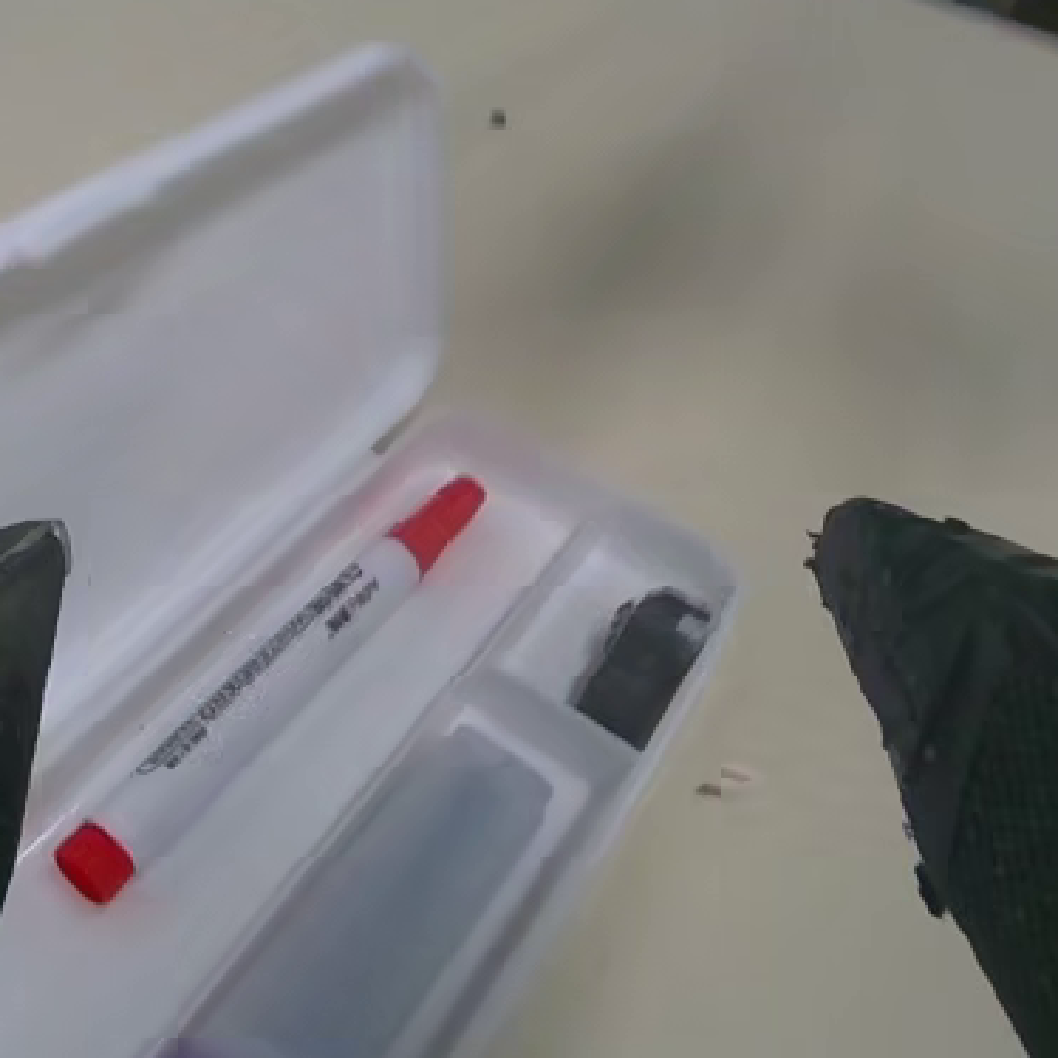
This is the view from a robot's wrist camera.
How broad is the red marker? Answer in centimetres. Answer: 1.6 centimetres
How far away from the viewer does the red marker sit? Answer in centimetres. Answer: 21.5 centimetres
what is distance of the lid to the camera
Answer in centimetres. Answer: 21.5 centimetres
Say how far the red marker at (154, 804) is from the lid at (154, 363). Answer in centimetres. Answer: 8.5 centimetres
